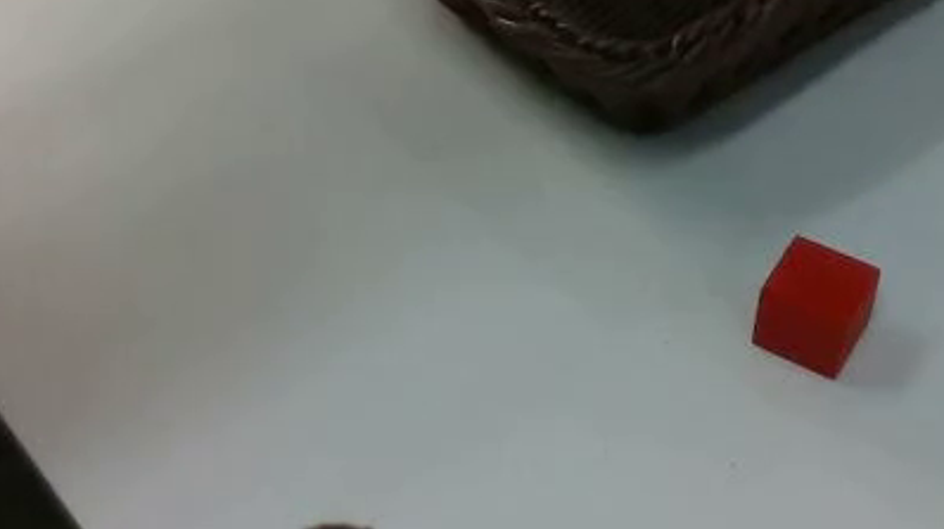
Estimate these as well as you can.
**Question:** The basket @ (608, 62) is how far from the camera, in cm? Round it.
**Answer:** Approx. 48 cm.

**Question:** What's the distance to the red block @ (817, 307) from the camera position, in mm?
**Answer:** Approx. 446 mm.

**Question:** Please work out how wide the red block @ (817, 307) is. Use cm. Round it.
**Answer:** Approx. 3 cm.

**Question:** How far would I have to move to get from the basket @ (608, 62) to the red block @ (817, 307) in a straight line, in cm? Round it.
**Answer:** Approx. 11 cm.

